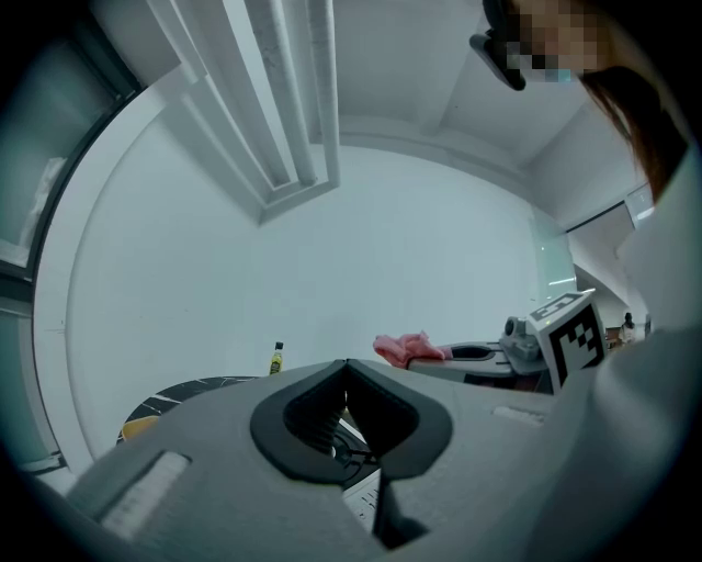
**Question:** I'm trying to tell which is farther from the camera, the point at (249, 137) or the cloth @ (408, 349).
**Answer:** point at (249, 137)

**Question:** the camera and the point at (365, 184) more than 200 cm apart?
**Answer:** No.

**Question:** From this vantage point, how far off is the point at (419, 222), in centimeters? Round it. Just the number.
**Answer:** 111

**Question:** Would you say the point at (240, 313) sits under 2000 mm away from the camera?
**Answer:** Yes.

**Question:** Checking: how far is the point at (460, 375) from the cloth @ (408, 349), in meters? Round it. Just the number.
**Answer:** 0.06

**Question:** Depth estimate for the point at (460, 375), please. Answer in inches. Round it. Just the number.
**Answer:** 5

